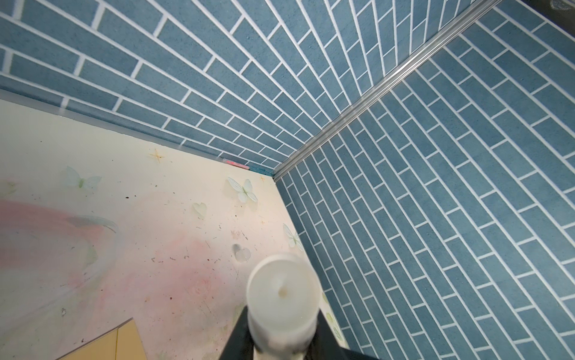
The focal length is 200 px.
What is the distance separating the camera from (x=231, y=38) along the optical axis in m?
0.37

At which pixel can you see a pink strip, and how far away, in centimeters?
(235, 163), 66.4 centimeters

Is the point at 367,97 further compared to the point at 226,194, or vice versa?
the point at 367,97

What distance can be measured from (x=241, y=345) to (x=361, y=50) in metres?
0.64

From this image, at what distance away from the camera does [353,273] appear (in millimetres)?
698

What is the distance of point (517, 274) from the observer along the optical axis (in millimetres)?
490

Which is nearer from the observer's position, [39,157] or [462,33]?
[39,157]

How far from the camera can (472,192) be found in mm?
543

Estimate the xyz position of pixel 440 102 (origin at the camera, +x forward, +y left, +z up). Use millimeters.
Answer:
(592, -473, 260)

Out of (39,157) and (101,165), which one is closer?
(39,157)

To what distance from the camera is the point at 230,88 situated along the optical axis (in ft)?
1.48

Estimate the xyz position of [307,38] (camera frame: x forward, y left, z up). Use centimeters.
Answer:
(42.7, -5.8, 31.3)

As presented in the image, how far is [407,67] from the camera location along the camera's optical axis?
62.6cm

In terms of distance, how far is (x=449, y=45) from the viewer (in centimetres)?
58.8

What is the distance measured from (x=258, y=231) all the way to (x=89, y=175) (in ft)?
1.22

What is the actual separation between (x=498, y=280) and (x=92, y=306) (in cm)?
82.7

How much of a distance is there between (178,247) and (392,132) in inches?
26.92

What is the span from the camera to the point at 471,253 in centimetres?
53.6
